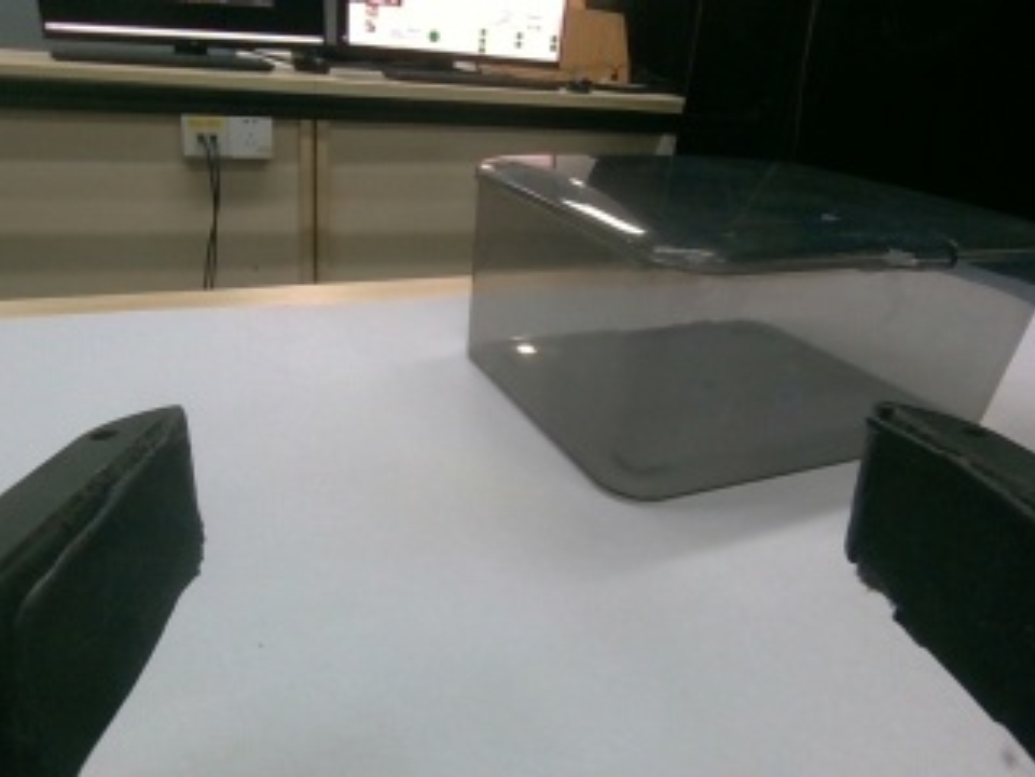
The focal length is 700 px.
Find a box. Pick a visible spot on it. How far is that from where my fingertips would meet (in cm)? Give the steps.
Where the fingertips would meet: at (514, 435), depth ≈ 11.4 cm
Box: at (739, 348), depth ≈ 25.4 cm
Ahead = object depth − fingertip depth = 25.4 − 11.4 = 14.0 cm
Right of the fingertips ≈ 9.4 cm
Down from the fingertips ≈ -2.2 cm
Straight-line distance = √(ahead² + right² + down²) = √(14.0² + 9.4² + (-2.2)²) = 17.0 cm
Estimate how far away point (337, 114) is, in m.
1.34
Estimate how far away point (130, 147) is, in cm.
130.4
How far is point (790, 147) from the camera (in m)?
1.46
